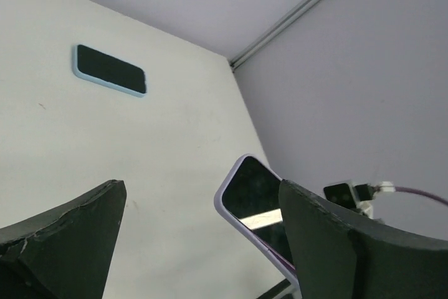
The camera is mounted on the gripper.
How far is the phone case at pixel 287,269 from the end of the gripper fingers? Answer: I estimate 0.180 m.
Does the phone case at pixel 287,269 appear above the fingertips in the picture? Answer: No.
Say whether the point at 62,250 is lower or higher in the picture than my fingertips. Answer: The point at 62,250 is lower in the picture.
